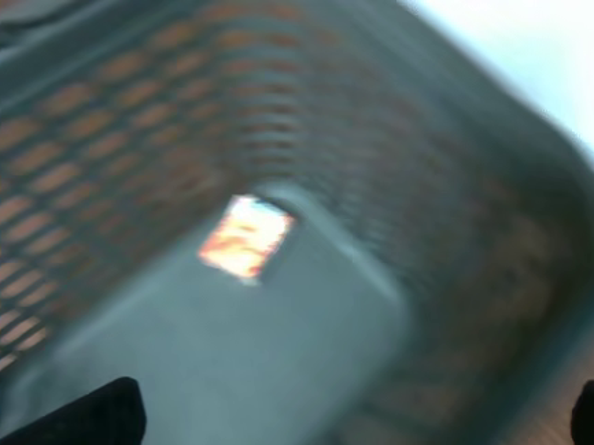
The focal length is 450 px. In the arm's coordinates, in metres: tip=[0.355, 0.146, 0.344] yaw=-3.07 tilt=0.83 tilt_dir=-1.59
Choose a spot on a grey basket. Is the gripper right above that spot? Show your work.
Grey basket: pixel (128, 110)
Going straight down, the gripper lands at: (317, 414)
Error right in the image ≈ -0.133 m
Error up in the image ≈ 0.179 m
Image right, in the arm's axes = (cos(yaw), sin(yaw)) = (cos(-3.07), sin(-3.07)) = (-0.997, -0.072)
Image up, in the arm's axes = (-sin(yaw), cos(yaw)) = (0.072, -0.997)
Move = error right × image right + error up × image up = -0.133 × (-0.997, -0.072) + 0.179 × (0.072, -0.997) = (0.145, -0.169) m
Goal = tip + move = (0.355, 0.146) + (0.145, -0.169) = (0.500, -0.023) m
Length of the move = √(0.145² + (-0.169)²) = 0.223 m
Lined up (within 0.02 m)? 0.223 ≥ 0.02, so no
